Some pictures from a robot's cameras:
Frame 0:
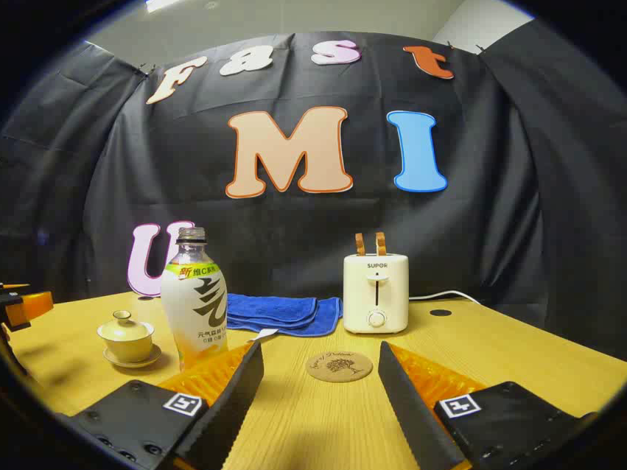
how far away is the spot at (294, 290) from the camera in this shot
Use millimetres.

approx. 747 mm

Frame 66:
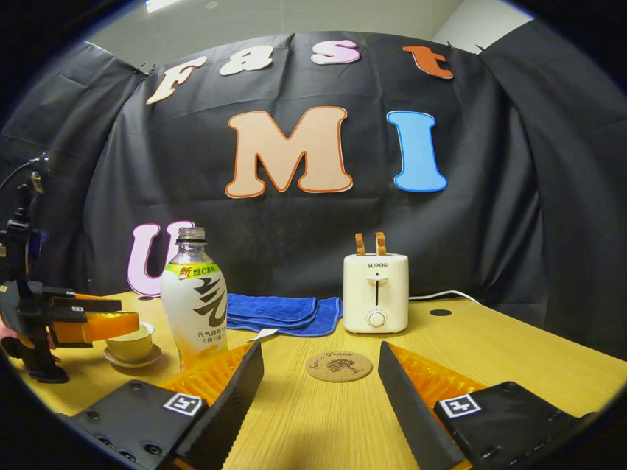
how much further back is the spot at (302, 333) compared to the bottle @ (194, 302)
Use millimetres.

approx. 269 mm

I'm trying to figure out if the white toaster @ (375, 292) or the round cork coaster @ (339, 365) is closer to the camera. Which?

the round cork coaster

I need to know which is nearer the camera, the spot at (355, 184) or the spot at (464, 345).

the spot at (464, 345)

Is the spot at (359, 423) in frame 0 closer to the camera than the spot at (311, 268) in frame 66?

yep

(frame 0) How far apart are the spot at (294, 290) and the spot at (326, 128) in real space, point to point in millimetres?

approx. 597 mm

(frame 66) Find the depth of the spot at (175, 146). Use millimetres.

approx. 767 mm

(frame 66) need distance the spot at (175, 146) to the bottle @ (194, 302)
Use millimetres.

approx. 871 mm

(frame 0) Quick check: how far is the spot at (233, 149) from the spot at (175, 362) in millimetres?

approx. 705 mm

